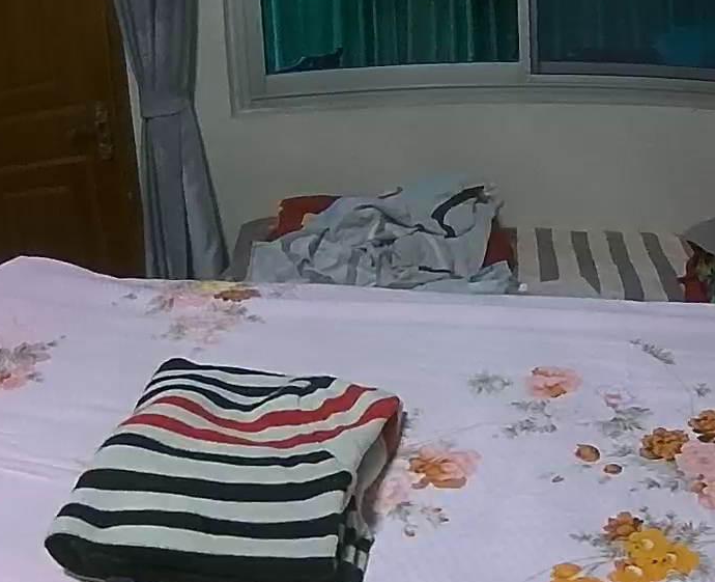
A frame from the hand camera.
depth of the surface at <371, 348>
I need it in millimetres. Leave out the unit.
845

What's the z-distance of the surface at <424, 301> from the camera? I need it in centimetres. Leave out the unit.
94.9

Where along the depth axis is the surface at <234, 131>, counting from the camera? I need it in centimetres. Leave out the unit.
229.8

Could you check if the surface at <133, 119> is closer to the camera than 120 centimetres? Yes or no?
no

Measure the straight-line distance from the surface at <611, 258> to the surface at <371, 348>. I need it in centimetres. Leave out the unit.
122.2

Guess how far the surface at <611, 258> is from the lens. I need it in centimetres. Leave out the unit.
188.2

